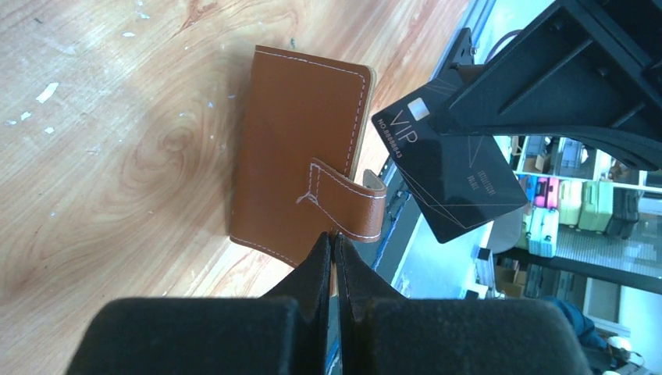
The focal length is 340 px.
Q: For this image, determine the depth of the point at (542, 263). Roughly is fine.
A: 3688 mm.
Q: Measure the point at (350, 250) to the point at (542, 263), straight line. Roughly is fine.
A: 4305 mm.
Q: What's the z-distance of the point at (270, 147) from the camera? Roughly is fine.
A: 164 mm.
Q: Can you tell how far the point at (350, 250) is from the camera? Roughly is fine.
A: 114 mm.
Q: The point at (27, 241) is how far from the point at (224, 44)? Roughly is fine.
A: 120 mm.
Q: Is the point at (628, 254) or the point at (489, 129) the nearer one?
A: The point at (489, 129).
